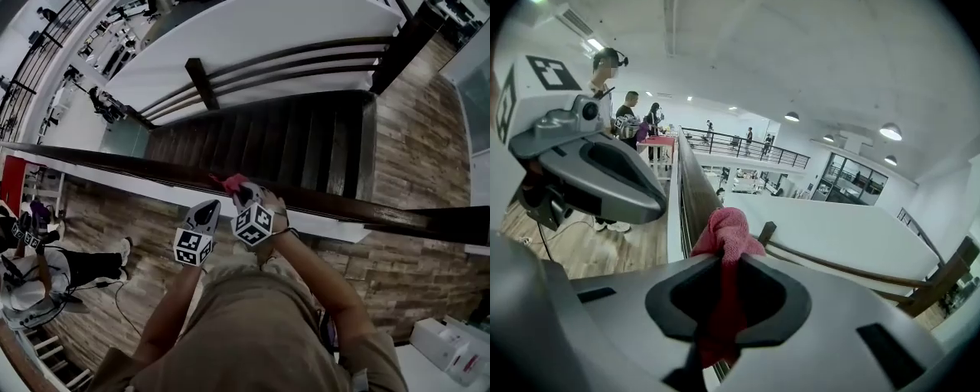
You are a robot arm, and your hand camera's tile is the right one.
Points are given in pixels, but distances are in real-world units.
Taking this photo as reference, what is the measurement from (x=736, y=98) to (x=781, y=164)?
4.31m

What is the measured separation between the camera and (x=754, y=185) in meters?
7.52

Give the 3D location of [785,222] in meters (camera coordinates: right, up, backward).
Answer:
(0.833, -0.439, -1.984)

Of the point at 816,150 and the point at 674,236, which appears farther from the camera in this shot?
the point at 816,150

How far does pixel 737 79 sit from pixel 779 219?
15.745 feet

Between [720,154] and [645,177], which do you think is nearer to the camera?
[645,177]

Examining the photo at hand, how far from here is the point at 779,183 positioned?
1036.5 cm

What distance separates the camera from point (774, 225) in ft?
7.13

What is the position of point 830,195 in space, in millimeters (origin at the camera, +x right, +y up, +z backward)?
(5941, 19, -6740)

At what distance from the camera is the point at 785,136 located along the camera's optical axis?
6.21m

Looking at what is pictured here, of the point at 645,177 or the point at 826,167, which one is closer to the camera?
the point at 645,177

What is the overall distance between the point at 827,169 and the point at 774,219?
23.940 ft

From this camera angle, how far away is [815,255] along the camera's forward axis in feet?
4.72

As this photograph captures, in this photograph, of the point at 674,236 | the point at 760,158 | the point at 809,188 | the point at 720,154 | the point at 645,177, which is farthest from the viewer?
the point at 809,188

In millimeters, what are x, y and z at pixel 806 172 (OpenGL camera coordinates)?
(4934, 1562, -7887)

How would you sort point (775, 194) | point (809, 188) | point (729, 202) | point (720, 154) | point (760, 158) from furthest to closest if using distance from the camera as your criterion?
1. point (775, 194)
2. point (809, 188)
3. point (760, 158)
4. point (720, 154)
5. point (729, 202)

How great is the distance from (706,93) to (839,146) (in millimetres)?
7169

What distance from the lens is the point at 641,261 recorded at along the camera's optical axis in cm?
98.2

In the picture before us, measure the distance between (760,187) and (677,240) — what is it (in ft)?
24.34

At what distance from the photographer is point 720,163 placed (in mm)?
5405

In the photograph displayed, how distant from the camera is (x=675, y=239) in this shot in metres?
1.24

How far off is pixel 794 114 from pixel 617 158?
16.900ft

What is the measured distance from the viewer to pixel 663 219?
5.089 ft
